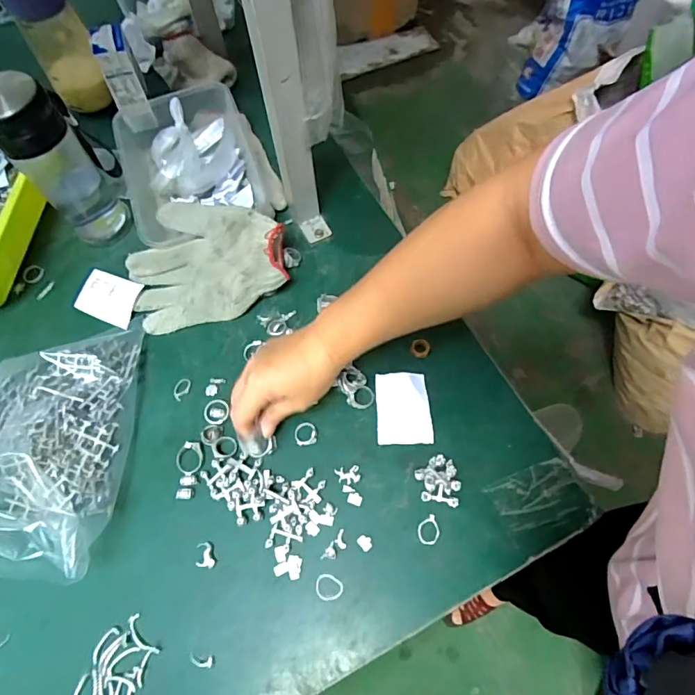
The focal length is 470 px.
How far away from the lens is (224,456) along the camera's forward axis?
0.449 meters

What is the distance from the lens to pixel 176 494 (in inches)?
17.26

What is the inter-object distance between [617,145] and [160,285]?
0.472 metres

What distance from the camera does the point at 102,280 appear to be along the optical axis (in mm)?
540

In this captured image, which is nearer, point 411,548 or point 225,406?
point 411,548

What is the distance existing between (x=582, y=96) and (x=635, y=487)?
85.3 cm

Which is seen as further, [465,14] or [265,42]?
[465,14]

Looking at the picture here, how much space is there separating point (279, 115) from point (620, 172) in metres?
0.318

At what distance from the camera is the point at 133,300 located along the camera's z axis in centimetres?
52.8

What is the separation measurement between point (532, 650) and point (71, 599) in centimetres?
99.6

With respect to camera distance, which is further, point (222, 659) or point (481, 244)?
point (222, 659)

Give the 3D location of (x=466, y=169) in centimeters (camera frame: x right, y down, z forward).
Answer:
(33.5, -49.9, 131.6)

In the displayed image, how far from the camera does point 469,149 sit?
4.280ft

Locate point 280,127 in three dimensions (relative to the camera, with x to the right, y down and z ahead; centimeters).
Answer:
(-6.3, -20.7, 44.0)

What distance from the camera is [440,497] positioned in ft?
1.396

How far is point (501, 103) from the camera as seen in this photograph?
161.9cm

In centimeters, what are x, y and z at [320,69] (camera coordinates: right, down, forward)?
(-2.4, -24.4, 41.1)

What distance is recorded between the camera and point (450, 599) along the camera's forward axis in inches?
15.80

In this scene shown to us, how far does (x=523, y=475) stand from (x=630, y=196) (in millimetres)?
296

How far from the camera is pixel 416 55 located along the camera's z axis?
1.666 m

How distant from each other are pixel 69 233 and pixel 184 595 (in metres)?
0.447

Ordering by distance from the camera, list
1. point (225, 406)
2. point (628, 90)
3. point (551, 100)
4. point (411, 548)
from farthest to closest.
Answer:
point (551, 100)
point (628, 90)
point (225, 406)
point (411, 548)

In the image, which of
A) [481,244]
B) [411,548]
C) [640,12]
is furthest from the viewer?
[640,12]
